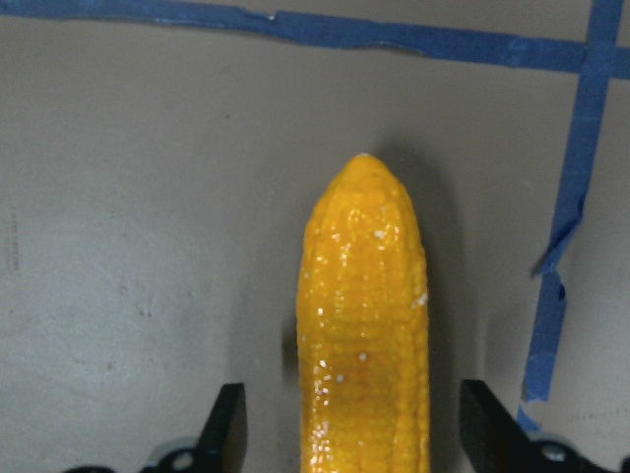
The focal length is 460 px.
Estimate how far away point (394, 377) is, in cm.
12.5
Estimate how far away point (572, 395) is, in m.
0.163
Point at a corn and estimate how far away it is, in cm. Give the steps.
Position in the image: (361, 293)
Edge pixels: (297, 315), (426, 313)
Span in the image = sqrt((426 - 297)^2 + (315 - 313)^2) = 129 px
Real span ≈ 3.6 cm
Depth = focal length * real span / span in the image = 460 * 3.6 / 129 = 12.8 cm
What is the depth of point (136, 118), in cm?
15.1
